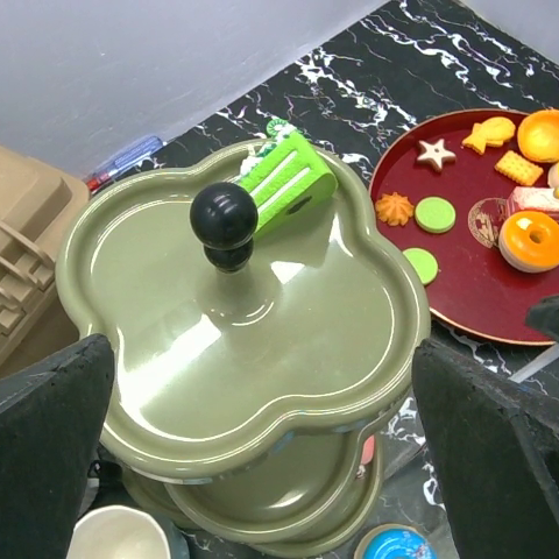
To line up with the tray at pixel (482,294), the gripper must shift right.
Looking down the gripper's axis, the fingertips are behind the tray at pixel (482,294) by 0.247 m.
